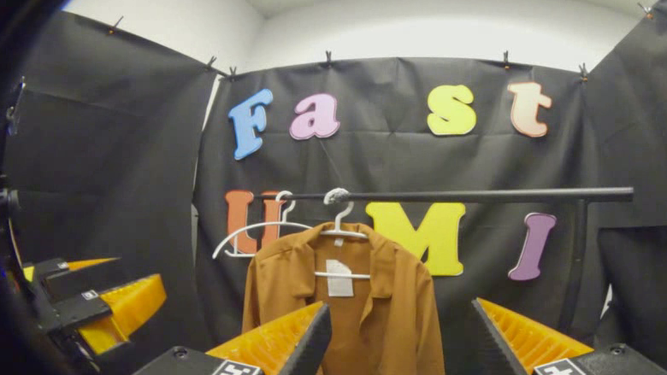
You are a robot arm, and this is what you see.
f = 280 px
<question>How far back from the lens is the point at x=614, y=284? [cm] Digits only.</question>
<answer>51.6</answer>
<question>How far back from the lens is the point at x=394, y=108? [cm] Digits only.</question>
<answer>105.0</answer>
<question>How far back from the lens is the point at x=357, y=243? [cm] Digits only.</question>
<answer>55.6</answer>
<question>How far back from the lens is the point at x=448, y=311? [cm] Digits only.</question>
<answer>83.3</answer>
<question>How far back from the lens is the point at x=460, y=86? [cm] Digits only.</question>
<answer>97.4</answer>
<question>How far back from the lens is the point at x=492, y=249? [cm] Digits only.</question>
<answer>81.2</answer>
